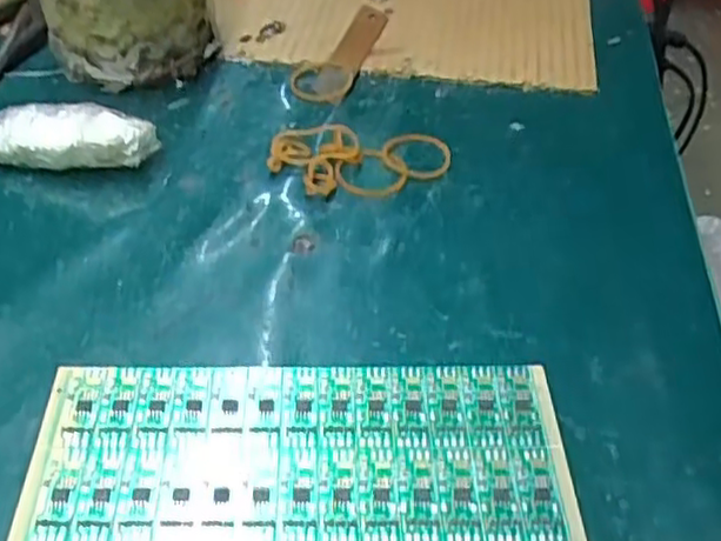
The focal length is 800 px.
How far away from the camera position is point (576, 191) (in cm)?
35.5

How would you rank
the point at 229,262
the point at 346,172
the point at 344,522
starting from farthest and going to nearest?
the point at 346,172 > the point at 229,262 > the point at 344,522

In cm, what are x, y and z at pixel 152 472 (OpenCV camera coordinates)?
(-6.4, 6.2, 24.3)

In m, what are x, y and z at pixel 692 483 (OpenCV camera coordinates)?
(0.100, 0.065, 0.247)

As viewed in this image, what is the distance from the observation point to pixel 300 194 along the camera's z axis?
1.122 ft

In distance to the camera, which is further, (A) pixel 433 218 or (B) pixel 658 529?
(A) pixel 433 218

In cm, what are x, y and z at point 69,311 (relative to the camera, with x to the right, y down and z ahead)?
(-10.8, 1.5, 29.1)

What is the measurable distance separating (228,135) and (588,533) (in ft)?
0.77

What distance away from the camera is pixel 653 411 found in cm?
26.7

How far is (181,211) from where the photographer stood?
1.098 ft

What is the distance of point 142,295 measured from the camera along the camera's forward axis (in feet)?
0.98

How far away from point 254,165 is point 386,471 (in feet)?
0.54

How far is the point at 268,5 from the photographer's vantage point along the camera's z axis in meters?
0.46

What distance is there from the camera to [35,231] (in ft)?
1.05

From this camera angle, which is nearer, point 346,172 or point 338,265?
point 338,265

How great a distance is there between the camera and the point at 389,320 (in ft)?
0.96

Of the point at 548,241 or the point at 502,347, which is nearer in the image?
the point at 502,347

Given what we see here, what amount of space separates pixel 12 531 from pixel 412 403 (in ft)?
0.42

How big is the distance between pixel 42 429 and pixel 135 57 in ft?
0.68

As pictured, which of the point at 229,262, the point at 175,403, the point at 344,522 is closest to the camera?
the point at 344,522

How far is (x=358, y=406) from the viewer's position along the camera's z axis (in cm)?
26.2

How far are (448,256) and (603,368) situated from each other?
74 mm

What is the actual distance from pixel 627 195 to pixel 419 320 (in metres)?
0.12
